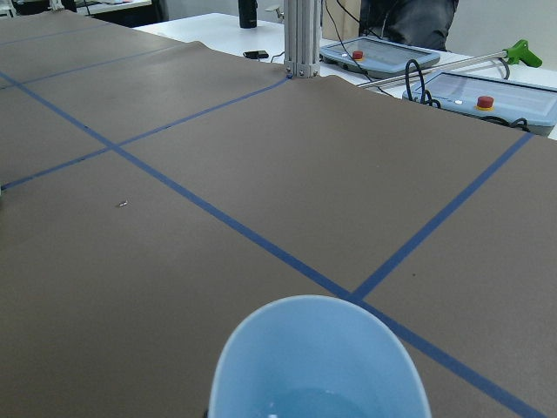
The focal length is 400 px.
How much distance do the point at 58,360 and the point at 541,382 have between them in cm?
32.1

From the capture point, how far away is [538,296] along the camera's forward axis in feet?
1.017

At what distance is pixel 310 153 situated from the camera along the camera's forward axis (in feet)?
1.671

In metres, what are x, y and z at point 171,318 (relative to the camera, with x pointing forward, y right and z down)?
(0.306, -0.081, 0.084)

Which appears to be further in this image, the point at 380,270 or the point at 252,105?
the point at 252,105

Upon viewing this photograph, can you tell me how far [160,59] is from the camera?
0.885 metres

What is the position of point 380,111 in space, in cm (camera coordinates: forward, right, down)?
(60.8, 15.5, -14.5)

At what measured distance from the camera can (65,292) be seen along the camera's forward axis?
1.088 ft

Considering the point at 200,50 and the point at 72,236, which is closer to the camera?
the point at 72,236

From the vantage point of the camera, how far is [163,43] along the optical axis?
100.1cm

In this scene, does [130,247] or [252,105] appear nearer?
[130,247]

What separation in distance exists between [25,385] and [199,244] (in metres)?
0.167

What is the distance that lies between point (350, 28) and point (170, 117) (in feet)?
3.134

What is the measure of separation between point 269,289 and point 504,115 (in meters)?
0.629

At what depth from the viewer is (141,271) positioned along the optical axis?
349mm

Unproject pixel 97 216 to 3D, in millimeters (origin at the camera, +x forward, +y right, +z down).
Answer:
(417, -189, 9)

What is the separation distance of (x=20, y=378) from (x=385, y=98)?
0.591m

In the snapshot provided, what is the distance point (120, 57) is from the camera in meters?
0.917

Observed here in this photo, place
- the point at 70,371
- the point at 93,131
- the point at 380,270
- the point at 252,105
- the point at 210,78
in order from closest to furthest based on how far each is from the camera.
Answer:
the point at 70,371 → the point at 380,270 → the point at 93,131 → the point at 252,105 → the point at 210,78

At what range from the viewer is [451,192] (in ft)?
1.404

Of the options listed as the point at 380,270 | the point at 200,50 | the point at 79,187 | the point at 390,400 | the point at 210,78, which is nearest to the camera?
the point at 390,400

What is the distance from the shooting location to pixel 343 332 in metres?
0.177

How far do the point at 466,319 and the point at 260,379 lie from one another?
0.187 m
